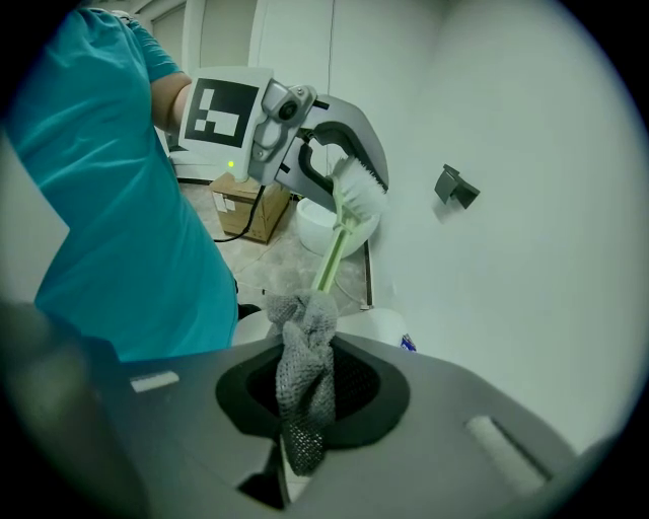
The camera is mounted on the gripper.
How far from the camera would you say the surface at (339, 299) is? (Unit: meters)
It's roughly 1.205 m from the lens.
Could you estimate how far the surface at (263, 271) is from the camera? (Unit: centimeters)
Around 124.0 cm.
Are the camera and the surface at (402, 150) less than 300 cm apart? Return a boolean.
True
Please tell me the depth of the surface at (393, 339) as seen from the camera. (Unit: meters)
Its depth is about 0.472 m.
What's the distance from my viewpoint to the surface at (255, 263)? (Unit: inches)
Maybe 49.6 in.
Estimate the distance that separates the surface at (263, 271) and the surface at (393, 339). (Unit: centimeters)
Around 108.7 cm.
